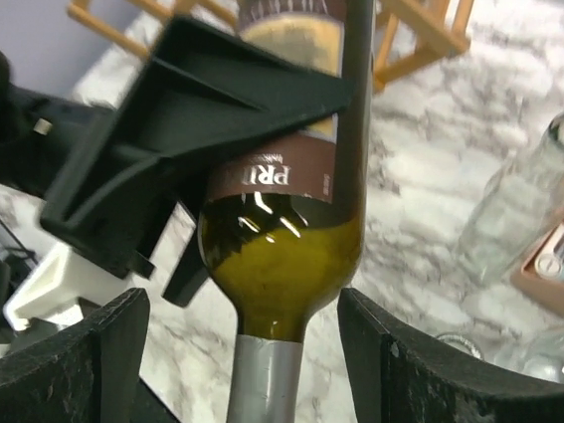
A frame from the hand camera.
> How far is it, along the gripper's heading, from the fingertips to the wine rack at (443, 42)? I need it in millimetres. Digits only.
300
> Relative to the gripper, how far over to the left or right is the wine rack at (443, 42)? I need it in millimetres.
169 to the right
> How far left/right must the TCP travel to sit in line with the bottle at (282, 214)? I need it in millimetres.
14 to the right
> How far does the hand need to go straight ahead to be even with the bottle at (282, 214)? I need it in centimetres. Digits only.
3.1
